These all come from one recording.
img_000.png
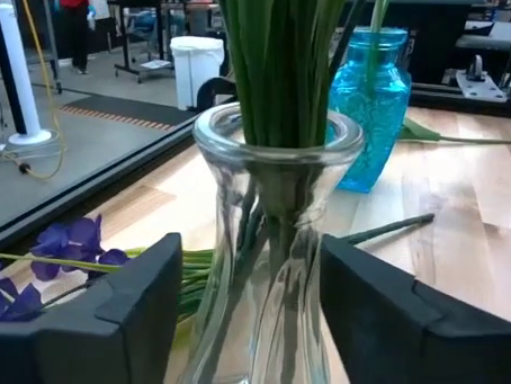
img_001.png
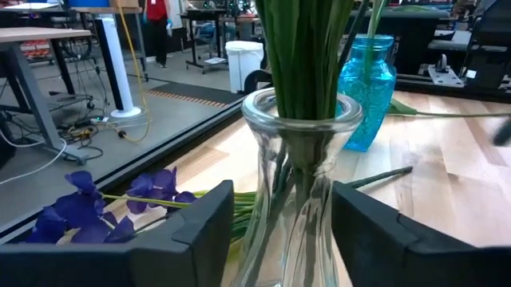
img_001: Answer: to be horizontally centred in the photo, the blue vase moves left.
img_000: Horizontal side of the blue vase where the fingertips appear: left
